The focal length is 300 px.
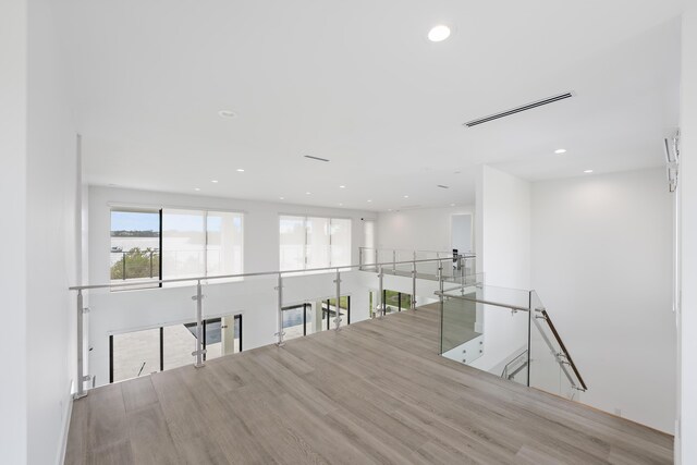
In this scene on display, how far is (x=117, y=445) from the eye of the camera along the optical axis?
7.13 feet

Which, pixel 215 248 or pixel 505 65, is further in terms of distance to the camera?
pixel 215 248

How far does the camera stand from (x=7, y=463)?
1.12 metres

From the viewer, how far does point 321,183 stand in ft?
22.5

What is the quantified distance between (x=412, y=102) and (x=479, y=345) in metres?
3.11

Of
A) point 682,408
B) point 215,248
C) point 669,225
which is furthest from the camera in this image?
point 215,248

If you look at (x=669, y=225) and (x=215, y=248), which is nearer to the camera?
(x=669, y=225)

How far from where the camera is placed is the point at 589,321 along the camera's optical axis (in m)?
5.85

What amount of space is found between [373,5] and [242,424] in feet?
10.0

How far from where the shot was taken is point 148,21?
5.73ft

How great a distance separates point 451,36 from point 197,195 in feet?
27.2

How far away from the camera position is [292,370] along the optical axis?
3.37 meters

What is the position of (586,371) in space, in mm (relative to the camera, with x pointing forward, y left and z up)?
(5855, -4634, -2715)

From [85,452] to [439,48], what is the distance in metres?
3.66

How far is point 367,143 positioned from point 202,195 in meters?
6.38

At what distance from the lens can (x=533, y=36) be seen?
1858 mm

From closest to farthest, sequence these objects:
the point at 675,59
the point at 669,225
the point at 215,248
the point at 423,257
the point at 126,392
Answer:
the point at 675,59 < the point at 126,392 < the point at 669,225 < the point at 215,248 < the point at 423,257

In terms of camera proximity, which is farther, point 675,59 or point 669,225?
point 669,225

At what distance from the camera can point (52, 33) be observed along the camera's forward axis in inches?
67.1

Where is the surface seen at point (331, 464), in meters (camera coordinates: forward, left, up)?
(2.01, 0.11, -1.55)

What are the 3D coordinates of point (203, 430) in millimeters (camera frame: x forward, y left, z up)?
(2342, 1132, -1544)

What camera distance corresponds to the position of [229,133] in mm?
3584

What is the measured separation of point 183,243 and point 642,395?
10.7 meters
